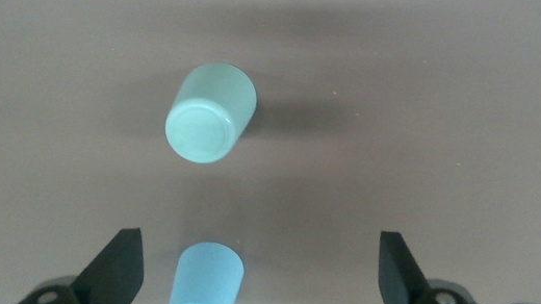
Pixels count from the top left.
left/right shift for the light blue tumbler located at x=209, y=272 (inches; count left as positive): 2.9
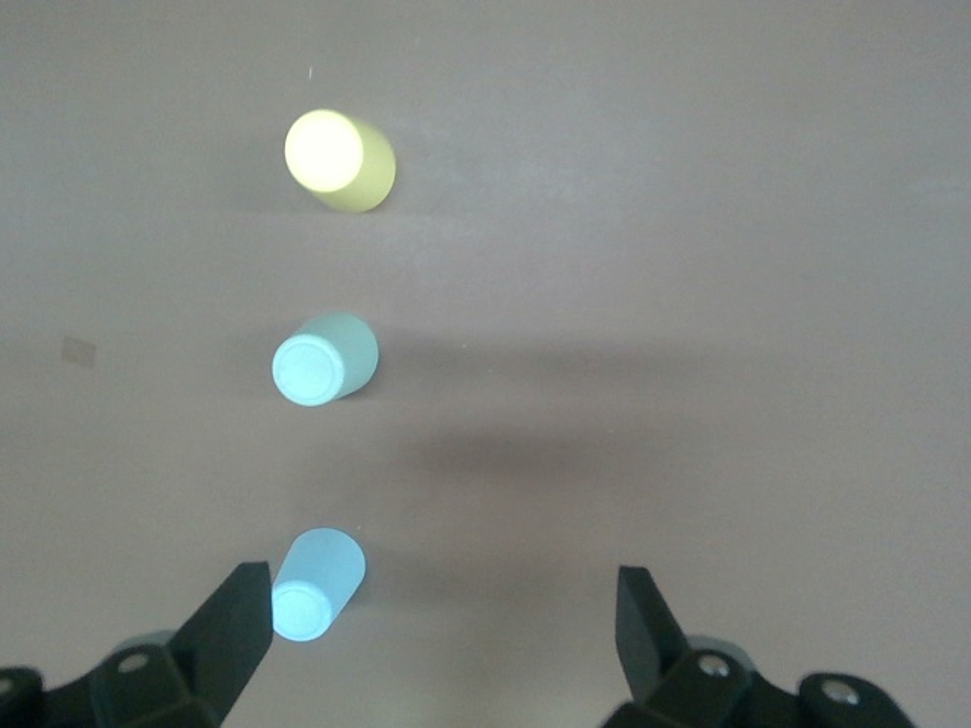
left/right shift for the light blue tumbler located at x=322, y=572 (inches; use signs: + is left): 5.1
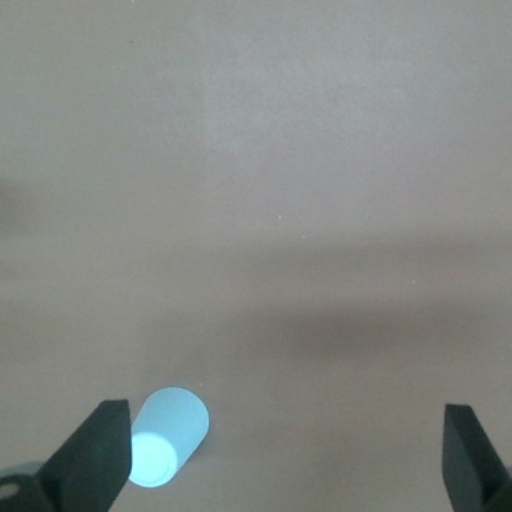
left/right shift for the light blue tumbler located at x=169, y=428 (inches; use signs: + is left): 5.5
